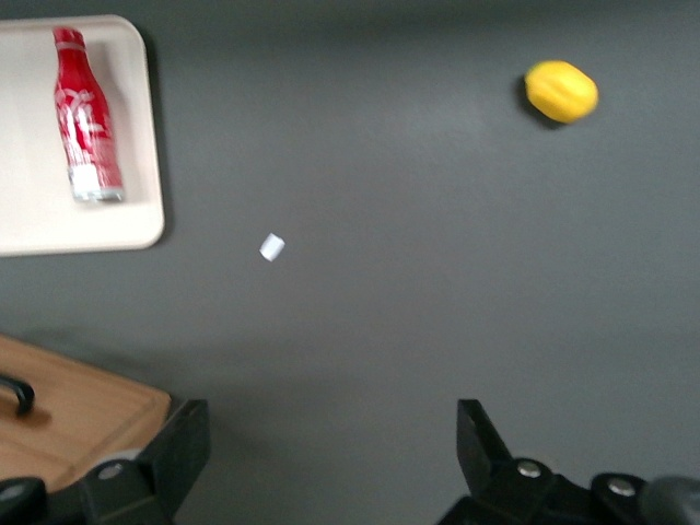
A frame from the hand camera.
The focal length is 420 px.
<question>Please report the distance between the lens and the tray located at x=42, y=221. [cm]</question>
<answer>52.3 centimetres</answer>
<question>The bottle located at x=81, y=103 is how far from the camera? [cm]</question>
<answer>46.4 centimetres</answer>
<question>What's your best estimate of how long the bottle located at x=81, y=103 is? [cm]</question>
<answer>19.0 centimetres</answer>
